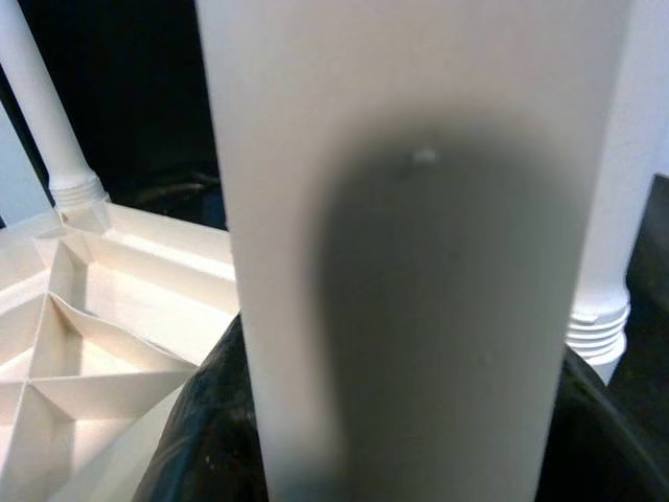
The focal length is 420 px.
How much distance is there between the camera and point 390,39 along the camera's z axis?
41 millimetres

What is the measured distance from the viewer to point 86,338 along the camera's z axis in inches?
12.50

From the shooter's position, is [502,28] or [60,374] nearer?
[502,28]

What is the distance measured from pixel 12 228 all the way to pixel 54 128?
105 millimetres

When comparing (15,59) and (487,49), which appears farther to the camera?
(15,59)

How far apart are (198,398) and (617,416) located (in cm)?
6.1

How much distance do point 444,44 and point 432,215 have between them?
1.7cm

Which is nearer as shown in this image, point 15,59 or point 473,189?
point 473,189

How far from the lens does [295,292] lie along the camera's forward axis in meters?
0.052

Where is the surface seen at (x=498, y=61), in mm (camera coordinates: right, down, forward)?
(16, -19, 42)

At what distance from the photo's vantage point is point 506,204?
0.047m

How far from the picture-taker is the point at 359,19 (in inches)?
1.59

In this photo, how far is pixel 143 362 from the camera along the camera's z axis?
0.941 ft

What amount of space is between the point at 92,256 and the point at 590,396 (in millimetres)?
454

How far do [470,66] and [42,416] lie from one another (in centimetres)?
29.9

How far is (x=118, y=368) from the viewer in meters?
0.289

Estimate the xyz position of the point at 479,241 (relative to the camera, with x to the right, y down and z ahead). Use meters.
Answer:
(0.017, -0.001, 0.048)

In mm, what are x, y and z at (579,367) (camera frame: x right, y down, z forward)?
(39, 19, 67)

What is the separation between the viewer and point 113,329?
0.966 ft

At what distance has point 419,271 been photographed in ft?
0.161
